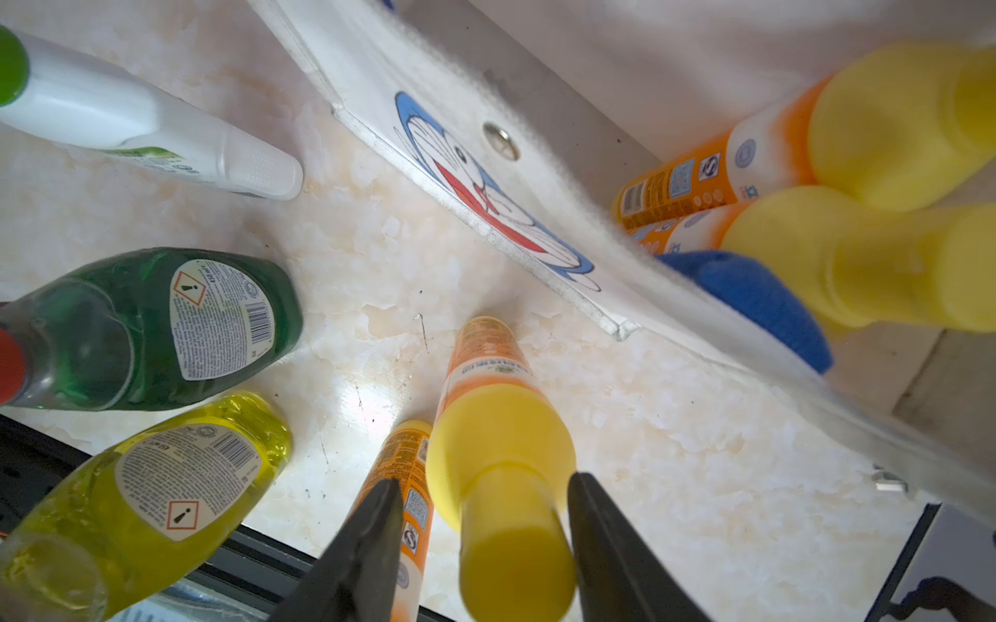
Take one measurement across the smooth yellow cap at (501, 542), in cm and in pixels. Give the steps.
Physical size ~ 2.5 cm
Edge pixels: (461, 542), (567, 542)
Size in the image = 567 - 461 = 106 px
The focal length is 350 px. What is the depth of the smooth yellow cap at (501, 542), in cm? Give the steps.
Distance from the camera = focal length * physical size / size in the image = 350 * 2.5 / 106 = 8.3 cm
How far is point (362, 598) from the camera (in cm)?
7.1
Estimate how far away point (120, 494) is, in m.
0.20
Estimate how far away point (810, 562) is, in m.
0.35
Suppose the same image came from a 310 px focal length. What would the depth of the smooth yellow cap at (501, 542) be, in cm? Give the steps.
Distance from the camera = focal length * physical size / size in the image = 310 * 2.5 / 106 = 7.3 cm
